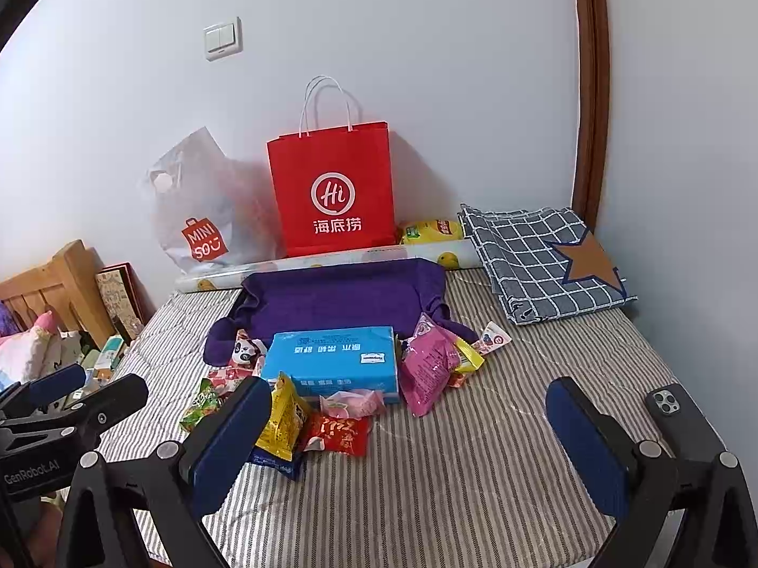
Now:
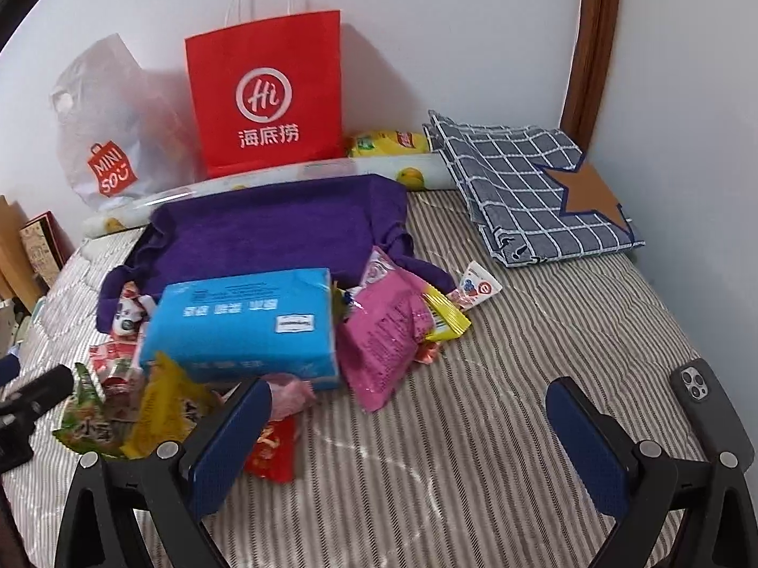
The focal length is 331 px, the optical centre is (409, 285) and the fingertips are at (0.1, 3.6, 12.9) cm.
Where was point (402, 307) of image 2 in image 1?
[439, 350]
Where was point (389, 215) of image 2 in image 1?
[431, 290]
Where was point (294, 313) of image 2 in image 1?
[372, 352]
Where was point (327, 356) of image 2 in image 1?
[393, 377]
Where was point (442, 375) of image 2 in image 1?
[466, 395]
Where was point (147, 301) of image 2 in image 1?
[258, 343]
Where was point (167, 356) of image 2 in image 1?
[287, 376]
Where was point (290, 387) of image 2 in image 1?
[368, 396]
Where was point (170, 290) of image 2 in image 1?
[278, 336]
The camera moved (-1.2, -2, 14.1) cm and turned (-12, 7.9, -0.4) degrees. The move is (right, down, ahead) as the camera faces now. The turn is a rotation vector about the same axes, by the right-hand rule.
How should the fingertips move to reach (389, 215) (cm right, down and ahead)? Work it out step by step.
Match in image 1: (431, 290)
Lens distortion: small
Without the rotation = (431, 290) rotated by (12, -7.9, 0.4) degrees = (385, 220)
Disparity in y = 220 − 215 = 5 px, too small to triangulate
Depth by eye ≈ 35.6 cm
Right of the camera ≈ -2.2 cm
Down from the camera ≈ -7.7 cm
Offset = (right, down, depth) − fingertips = (-2.2, -7.7, 35.6) − (0.1, 3.6, 12.9) = (-2.3, -11.3, 22.7) cm
Would the fingertips close on that exact spot? no
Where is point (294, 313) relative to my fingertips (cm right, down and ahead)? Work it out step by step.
Match in image 1: (372, 352)
Lens distortion: too large to triangulate
Depth by eye ≈ 21.9 cm
Right of the camera ≈ -8.0 cm
Down from the camera ≈ 1.9 cm
Offset = (right, down, depth) − fingertips = (-8.0, 1.9, 21.9) − (0.1, 3.6, 12.9) = (-8.1, -1.7, 9.0) cm
Would the fingertips close on that exact spot? no
